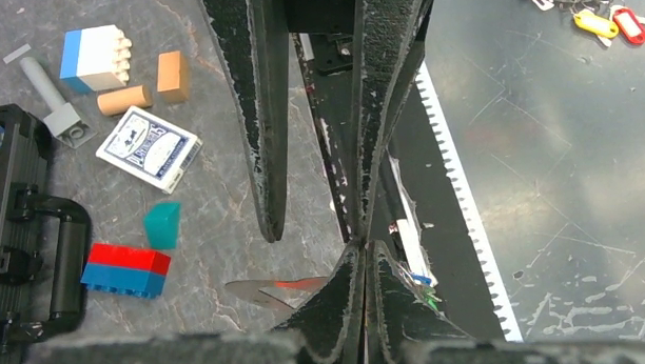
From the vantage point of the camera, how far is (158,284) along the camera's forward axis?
44.9 centimetres

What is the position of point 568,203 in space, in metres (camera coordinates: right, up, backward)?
(0.240, -0.021, -0.419)

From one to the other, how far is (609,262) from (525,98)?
18.7 cm

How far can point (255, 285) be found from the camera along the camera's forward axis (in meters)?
0.44

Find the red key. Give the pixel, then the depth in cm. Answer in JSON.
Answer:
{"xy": [630, 26], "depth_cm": 47.0}

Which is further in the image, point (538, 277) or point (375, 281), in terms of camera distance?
point (538, 277)

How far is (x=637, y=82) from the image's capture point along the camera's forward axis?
1.482 feet

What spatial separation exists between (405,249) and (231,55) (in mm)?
344

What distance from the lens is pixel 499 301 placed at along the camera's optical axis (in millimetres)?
399

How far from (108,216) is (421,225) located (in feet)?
1.06

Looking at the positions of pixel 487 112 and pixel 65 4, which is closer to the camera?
pixel 487 112

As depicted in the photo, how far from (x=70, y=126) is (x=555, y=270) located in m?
0.51

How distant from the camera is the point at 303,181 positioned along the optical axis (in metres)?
0.47

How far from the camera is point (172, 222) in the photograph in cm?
47.3

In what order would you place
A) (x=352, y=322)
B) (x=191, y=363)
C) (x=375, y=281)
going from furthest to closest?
(x=375, y=281)
(x=352, y=322)
(x=191, y=363)

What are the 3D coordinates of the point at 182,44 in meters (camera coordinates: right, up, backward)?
(-0.163, 0.163, -0.563)

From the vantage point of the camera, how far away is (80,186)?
20.22 inches

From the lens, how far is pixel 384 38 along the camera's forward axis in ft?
0.36
